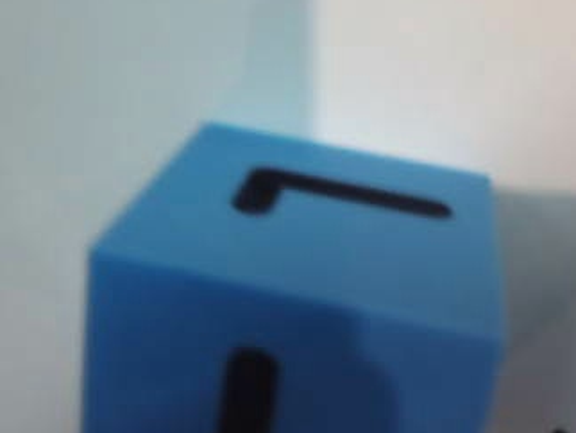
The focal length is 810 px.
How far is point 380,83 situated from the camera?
13.2 centimetres

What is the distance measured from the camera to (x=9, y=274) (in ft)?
0.532

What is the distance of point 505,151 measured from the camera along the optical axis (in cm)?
13.2

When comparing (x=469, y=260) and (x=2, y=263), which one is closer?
(x=469, y=260)

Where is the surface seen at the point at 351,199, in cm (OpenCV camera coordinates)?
(0.9, -0.2, 11.7)

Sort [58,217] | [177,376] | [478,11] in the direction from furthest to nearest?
[58,217] → [478,11] → [177,376]

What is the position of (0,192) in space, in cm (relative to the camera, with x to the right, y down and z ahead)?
(-5.4, -0.5, 15.5)

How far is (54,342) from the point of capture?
0.548 ft

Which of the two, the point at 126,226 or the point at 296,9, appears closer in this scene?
the point at 126,226

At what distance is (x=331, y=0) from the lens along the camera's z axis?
12.7cm

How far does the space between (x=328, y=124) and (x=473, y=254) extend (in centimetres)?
4.0

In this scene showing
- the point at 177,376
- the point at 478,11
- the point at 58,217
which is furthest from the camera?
the point at 58,217

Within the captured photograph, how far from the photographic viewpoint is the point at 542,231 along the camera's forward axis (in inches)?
5.40

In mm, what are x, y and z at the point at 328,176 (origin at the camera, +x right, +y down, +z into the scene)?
(6, -6, 125)

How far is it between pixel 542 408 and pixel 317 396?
2.86 inches

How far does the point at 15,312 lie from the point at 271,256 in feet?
0.285

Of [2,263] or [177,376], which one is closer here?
[177,376]

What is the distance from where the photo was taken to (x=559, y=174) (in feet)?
0.435

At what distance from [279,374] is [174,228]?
0.073 ft

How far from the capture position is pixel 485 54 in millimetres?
126

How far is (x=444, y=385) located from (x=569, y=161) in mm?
56

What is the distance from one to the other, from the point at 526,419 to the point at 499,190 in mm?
46

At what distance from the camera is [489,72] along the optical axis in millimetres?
128
